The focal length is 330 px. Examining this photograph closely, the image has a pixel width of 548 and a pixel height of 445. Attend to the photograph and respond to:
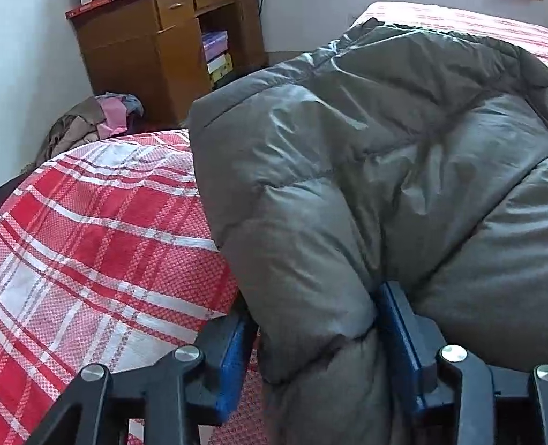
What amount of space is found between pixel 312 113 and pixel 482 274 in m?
0.087

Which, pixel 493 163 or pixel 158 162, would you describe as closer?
pixel 493 163

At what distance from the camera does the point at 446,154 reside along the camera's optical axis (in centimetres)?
12.0

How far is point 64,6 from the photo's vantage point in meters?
1.123

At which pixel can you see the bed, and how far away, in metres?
(62, 243), 0.227 metres

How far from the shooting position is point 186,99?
1.478 metres

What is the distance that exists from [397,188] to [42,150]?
161.1cm

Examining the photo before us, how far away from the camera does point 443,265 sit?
0.355ft

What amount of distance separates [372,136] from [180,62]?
1.501 metres

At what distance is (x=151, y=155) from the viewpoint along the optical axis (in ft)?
0.942

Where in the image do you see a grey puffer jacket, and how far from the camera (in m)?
[421,168], 0.121 m

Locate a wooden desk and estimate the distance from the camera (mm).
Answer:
[164,51], 1250 mm

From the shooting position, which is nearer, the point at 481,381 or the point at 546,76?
the point at 481,381

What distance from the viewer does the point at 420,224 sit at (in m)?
0.112

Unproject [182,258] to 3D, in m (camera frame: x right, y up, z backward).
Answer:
(-0.054, -0.022, -0.192)

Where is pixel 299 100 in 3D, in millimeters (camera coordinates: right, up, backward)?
(9, 48, -126)

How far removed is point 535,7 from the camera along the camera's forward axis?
1197 mm

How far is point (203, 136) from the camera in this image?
126mm

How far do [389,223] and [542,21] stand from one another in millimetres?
2235

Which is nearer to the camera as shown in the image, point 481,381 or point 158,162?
point 481,381
